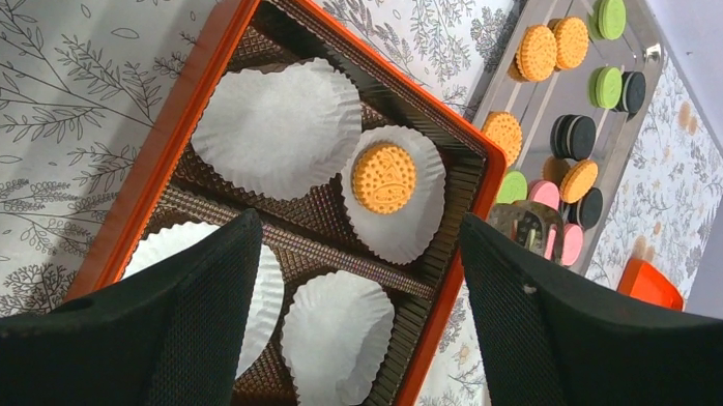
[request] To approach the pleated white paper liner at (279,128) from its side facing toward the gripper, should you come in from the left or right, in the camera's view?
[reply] right
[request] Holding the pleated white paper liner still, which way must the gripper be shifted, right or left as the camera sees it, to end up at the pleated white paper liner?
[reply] left
